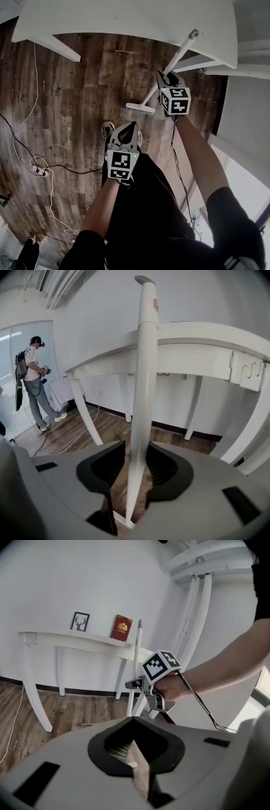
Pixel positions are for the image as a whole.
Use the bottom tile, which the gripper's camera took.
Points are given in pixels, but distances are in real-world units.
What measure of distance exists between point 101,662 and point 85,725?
66.4cm

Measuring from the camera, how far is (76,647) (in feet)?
0.836

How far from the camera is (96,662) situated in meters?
0.813

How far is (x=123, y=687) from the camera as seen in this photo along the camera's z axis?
1.081 meters

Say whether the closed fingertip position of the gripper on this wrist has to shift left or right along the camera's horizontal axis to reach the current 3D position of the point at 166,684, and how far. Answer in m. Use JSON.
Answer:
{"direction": "right", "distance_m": 0.080}

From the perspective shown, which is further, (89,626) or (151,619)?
(151,619)

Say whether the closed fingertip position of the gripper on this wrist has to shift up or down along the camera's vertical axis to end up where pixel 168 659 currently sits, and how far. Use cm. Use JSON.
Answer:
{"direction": "up", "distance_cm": 9.1}

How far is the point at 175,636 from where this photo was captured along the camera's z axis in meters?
0.768

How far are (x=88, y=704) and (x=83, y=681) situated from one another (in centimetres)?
27.1

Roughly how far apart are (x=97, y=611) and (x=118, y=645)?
664 millimetres

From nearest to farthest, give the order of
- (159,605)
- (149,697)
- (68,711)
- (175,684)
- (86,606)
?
(175,684), (149,697), (86,606), (68,711), (159,605)

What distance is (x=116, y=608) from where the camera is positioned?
0.658 meters

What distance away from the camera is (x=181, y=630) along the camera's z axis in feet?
2.318

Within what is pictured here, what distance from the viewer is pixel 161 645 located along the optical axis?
3.443ft

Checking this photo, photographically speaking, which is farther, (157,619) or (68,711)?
(157,619)

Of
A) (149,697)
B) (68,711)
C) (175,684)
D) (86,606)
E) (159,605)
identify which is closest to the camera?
(175,684)

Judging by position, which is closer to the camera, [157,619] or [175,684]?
[175,684]

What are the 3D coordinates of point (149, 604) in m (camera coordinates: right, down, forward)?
(0.180, -0.829, 0.755)

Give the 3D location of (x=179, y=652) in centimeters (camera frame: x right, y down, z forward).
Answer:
(44.8, -22.5, 73.3)

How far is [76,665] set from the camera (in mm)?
734

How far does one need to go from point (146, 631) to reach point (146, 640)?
0.116m

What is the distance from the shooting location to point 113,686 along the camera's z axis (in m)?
1.009

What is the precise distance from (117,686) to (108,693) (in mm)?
162

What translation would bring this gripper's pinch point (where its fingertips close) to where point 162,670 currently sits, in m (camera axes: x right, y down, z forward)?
(0.064, -0.065, 0.074)

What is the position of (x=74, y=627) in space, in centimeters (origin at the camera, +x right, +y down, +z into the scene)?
(-56.4, -46.0, 57.6)

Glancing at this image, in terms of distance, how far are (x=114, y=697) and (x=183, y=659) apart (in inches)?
37.26

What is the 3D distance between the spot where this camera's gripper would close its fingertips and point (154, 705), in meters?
0.131
